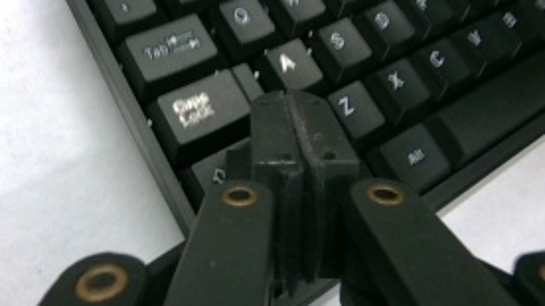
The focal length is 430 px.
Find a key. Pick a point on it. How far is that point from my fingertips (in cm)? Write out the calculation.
Where the fingertips would meet: at (287, 125), depth ~ 11.4 cm
Key: at (168, 54), depth ~ 11.6 cm
Forward = object depth - fingertip depth = 11.6 - 11.4 = 0.2 cm
Right of the fingertips ~ -3.2 cm
Down from the fingertips ~ -1.9 cm
Total distance = sqrt(forward**2 + right**2 + down**2) = sqrt(0.2**2 + (-3.2)**2 + (-1.9)**2) = 3.7 cm
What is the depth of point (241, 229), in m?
0.060
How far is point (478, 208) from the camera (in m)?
0.138
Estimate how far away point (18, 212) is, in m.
0.111
